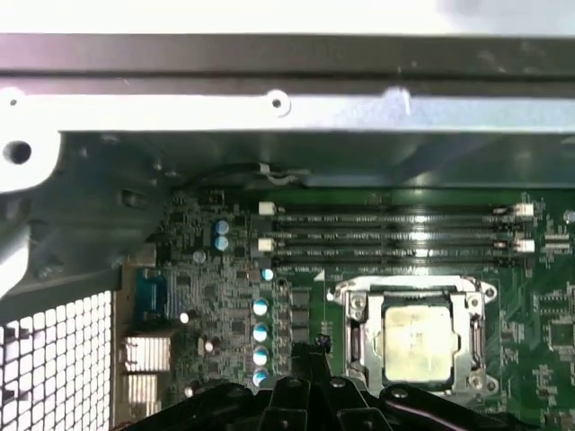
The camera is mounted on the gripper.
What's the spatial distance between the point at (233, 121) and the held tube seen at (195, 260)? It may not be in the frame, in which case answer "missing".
missing
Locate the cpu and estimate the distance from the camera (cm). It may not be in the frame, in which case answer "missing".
(415, 338), 20.7 centimetres
